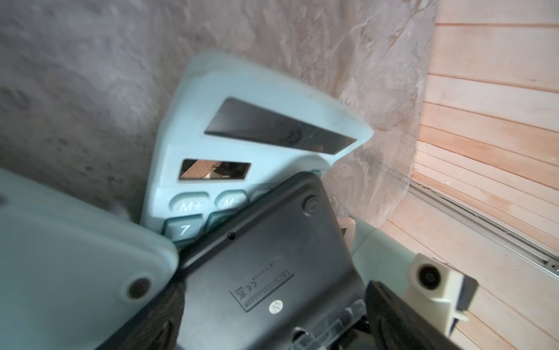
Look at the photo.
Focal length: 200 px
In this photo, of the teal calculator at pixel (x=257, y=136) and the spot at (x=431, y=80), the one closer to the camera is the teal calculator at pixel (x=257, y=136).
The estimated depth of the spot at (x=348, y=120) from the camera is 9.8 centimeters.
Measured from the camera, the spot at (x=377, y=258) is 30.2 centimeters away.
